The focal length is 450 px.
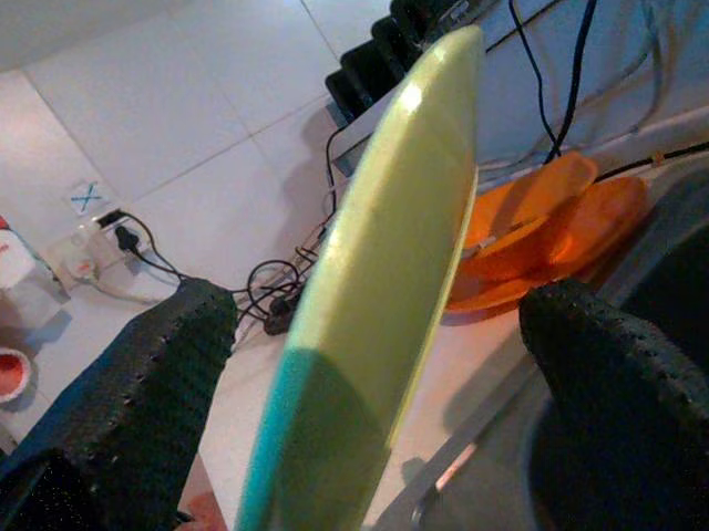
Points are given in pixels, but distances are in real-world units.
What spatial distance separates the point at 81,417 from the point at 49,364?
0.796 m

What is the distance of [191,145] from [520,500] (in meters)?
0.800

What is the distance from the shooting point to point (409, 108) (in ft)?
0.253

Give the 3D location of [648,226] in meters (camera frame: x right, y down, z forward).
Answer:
(0.251, -0.028, 0.379)

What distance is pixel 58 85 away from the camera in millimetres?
751

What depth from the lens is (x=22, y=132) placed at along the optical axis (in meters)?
0.720

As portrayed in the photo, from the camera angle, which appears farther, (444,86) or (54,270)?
(54,270)

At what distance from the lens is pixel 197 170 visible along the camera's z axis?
838mm

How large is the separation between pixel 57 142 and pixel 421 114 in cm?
84.9

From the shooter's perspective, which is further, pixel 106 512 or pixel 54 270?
pixel 54 270

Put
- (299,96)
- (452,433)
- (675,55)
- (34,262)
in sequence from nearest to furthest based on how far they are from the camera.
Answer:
(452,433) < (675,55) < (34,262) < (299,96)

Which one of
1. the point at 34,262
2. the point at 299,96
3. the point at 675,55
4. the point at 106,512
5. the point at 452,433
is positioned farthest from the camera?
the point at 299,96

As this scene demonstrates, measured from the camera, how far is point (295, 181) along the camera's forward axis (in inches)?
36.12

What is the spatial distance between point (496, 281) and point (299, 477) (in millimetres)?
388

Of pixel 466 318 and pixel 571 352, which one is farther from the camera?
pixel 466 318

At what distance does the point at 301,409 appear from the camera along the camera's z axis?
0.068 metres

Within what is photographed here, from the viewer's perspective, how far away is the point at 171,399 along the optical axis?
0.071 metres

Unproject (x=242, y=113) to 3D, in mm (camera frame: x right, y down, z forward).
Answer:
(-223, -288, 882)

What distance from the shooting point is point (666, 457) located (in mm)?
62

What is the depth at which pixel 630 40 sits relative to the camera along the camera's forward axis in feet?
1.374

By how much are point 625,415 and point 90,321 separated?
2.701 ft

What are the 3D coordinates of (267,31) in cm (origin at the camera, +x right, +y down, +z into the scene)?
(-17.8, -46.4, 90.9)

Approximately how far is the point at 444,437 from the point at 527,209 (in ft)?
0.943
